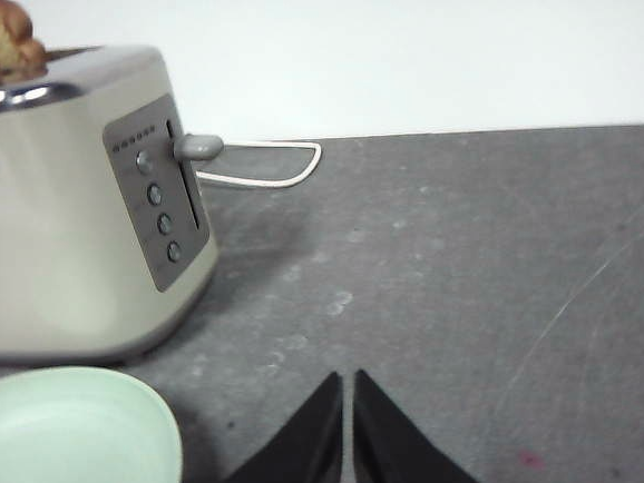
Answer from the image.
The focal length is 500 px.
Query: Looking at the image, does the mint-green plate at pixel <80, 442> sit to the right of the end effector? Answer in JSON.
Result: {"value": false}
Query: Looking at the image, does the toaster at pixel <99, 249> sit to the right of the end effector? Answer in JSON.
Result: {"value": false}
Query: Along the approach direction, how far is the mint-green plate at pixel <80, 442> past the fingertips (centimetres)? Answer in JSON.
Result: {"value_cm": 12.7}
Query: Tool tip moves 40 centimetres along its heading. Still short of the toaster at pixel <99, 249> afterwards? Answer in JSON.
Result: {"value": false}
